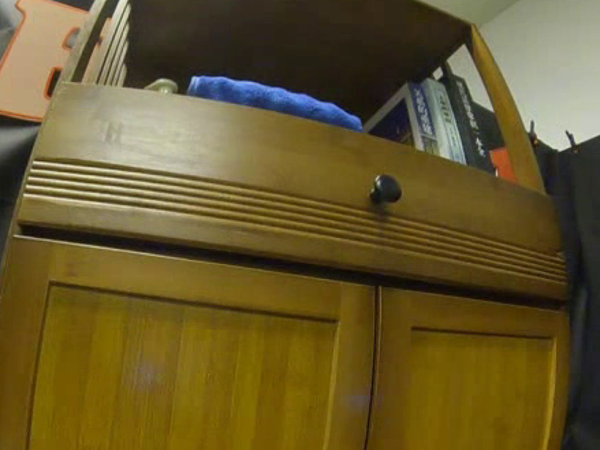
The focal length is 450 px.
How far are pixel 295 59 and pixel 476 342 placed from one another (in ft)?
1.902

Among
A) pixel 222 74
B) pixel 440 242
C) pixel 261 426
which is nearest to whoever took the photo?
pixel 261 426

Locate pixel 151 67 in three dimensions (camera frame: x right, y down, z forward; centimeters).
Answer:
(-24.4, -32.6, 70.3)

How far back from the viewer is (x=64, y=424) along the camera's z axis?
205 mm

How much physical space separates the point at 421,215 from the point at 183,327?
22.5 cm

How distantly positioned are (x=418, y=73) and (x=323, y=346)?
2.066ft

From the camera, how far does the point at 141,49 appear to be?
0.665 m

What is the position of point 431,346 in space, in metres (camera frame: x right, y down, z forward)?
(0.109, 0.104, 0.327)

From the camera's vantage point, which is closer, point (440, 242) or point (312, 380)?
point (312, 380)

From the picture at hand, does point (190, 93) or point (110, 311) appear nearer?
point (110, 311)

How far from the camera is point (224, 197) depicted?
30.4 cm

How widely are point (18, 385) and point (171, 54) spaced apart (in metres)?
0.657

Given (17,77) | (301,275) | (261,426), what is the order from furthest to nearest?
(17,77) > (301,275) > (261,426)

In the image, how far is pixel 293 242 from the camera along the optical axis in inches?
12.14

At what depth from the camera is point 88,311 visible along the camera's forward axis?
238mm

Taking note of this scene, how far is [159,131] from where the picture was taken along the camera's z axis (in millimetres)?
310

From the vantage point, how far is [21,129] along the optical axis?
567 mm

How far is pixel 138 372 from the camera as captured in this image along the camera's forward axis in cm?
23.6

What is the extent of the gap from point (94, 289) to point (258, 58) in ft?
1.949

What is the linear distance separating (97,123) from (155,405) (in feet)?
0.760

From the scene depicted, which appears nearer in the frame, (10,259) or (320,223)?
(10,259)

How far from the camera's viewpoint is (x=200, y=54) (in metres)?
0.686

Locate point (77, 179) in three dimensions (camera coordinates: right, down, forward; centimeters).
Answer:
(-14.8, -3.9, 26.8)
